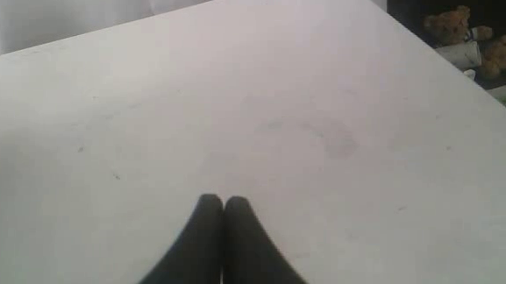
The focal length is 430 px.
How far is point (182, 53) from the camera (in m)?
0.566
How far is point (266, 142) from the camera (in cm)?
39.4
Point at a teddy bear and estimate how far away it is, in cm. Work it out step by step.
Location: (448, 26)
Edges: (455, 10), (460, 42)
Apparent size = √((460 - 455)² + (42 - 10)²) = 32 px
True size ≈ 11.0 cm
Depth = focal length × true size / apparent size = 430 × 11.0 / 32 = 147.8 cm
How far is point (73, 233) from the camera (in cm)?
35.5
